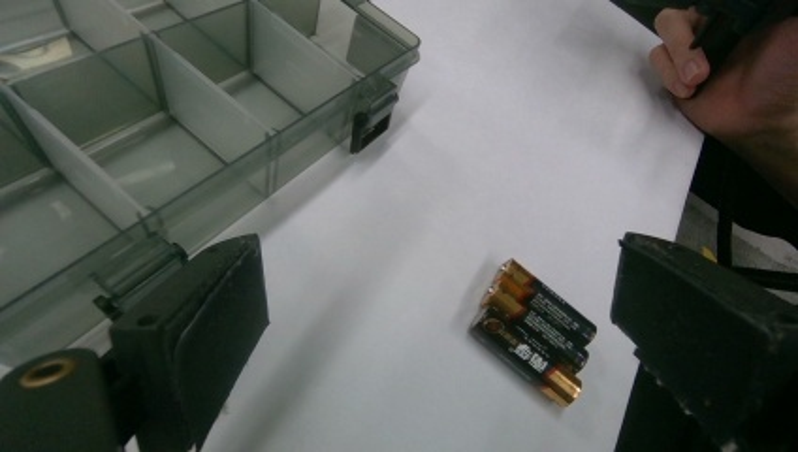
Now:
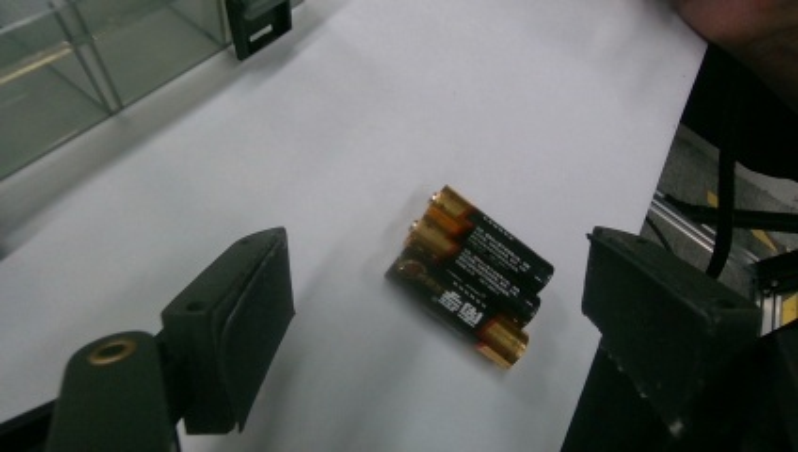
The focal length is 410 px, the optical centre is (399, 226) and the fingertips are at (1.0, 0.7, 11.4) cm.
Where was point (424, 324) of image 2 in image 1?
[501, 370]
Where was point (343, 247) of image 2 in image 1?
[435, 306]
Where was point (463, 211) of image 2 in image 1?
[527, 280]
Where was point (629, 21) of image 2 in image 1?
[642, 117]
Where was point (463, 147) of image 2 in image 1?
[520, 226]
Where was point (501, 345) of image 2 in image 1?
[561, 388]
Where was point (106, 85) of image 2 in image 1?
[272, 182]
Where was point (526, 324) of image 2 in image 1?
[578, 372]
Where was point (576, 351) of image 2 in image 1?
[615, 396]
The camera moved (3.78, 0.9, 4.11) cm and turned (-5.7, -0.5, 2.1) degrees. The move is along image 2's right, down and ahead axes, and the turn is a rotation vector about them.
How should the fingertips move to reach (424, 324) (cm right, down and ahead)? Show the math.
Same point in image 1: (501, 370)
Lens distortion: small
Corrected for the turn = (501, 370) rotated by (5.7, 0.5, -2.1) degrees = (506, 322)
Shift in x = 506 − 424 = 82 px
Pixels from centre = 506 − 399 = 107 px
Depth = (focal length × move right − pixels from centre × move ahead) ÷ shift = (410 × 3.78 − 107 × 4.11) ÷ 82 = (1549.8 − 439.77) ÷ 82 = 1110.03 ÷ 82 = 13.5 cm
Right of the camera = (x − centre x) × depth ÷ focal length = (424 − 399) × 13.5 ÷ 410 = 0.8 cm
Down from the camera = (y − centre y) × depth ÷ focal length = (324 − 226) × 13.5 ÷ 410 = 3.2 cm
From the fingertips = (right, down, depth) − fingertips = (0.8, 3.2, 13.5) − (1.0, 0.7, 11.4) = (-0.2, 2.5, 2.1) cm
Would the fingertips close on that exact spot? no
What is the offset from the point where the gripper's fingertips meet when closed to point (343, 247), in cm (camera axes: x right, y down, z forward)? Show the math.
Same point in image 1: (435, 306)
Lens distortion: small
Corrected for the turn = (435, 306) rotated by (5.7, 0.5, -2.1) degrees = (440, 263)
Shift in x = 440 − 343 = 97 px
Pixels from centre = 440 − 399 = 41 px
Depth = (focal length × move right − pixels from centre × move ahead) ÷ shift = (410 × 3.78 − 41 × 4.11) ÷ 97 = (1549.8 − 168.51) ÷ 97 = 1381.29 ÷ 97 = 14.2 cm
Right of the camera = (x − centre x) × depth ÷ focal length = (343 − 399) × 14.2 ÷ 410 = -1.9 cm
Down from the camera = (y − centre y) × depth ÷ focal length = (247 − 226) × 14.2 ÷ 410 = 0.7 cm
From the fingertips = (right, down, depth) − fingertips = (-1.9, 0.7, 14.2) − (1.0, 0.7, 11.4) = (-2.9, 0.0, 2.8) cm
Would the fingertips close on that exact spot? no
